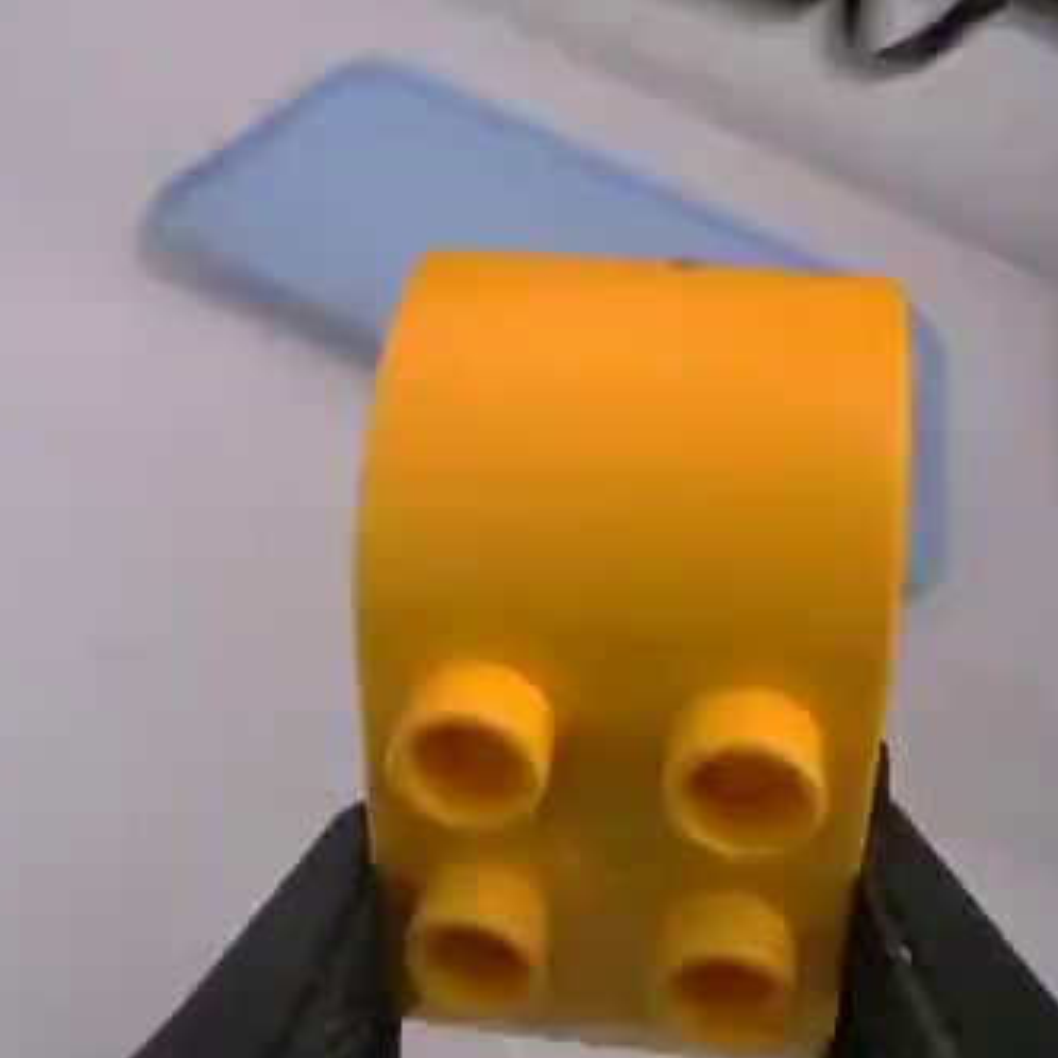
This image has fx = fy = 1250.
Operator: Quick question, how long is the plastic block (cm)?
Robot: About 5.4 centimetres
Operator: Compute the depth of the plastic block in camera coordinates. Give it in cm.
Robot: About 7.5 centimetres
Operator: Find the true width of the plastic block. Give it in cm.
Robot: About 3.2 centimetres
